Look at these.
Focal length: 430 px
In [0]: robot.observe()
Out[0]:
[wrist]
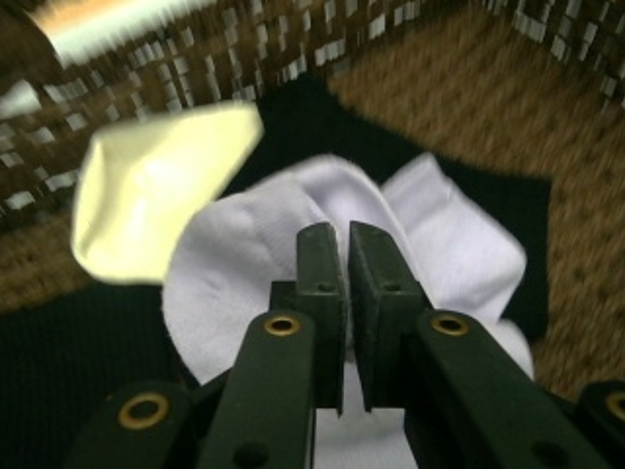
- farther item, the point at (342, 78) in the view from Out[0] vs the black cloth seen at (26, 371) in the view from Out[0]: the point at (342, 78) in the view from Out[0]
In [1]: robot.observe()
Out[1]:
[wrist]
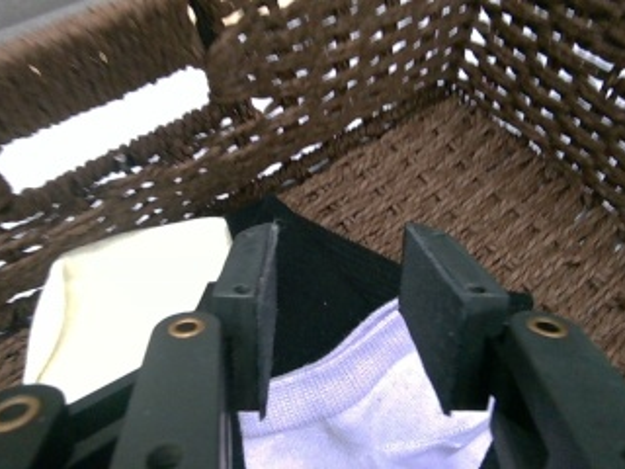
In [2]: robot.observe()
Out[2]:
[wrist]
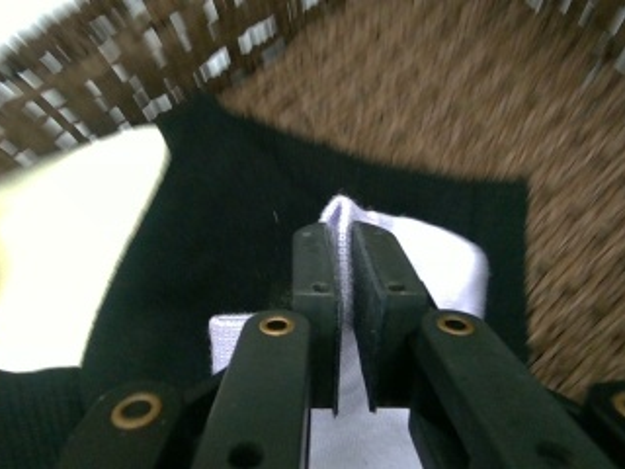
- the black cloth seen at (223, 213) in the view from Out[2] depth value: 114 mm
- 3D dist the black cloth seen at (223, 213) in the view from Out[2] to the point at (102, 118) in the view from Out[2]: 78 mm
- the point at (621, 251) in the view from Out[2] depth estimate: 160 mm
